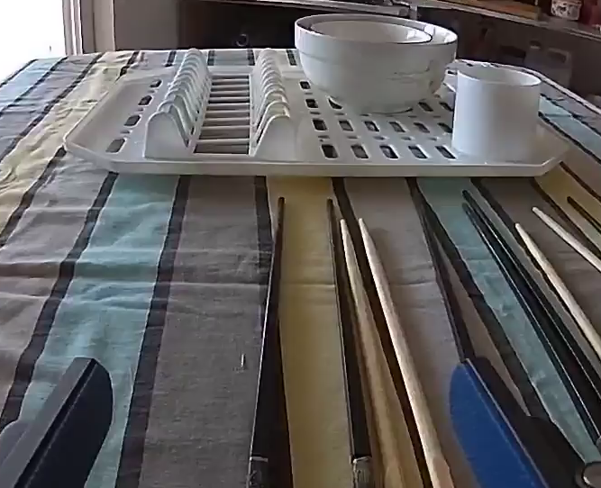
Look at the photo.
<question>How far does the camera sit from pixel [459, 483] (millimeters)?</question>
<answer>Estimated at 173 mm.</answer>
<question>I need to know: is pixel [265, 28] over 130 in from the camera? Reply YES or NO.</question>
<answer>NO.</answer>
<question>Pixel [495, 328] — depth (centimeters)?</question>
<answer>Pixel [495, 328] sits about 24.7 cm away.</answer>
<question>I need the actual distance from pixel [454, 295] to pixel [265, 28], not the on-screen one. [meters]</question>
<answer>I get 1.594 m.</answer>
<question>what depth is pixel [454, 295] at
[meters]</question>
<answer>It's about 0.267 m away.</answer>
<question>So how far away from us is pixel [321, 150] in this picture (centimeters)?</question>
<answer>It's 40.6 cm away.</answer>
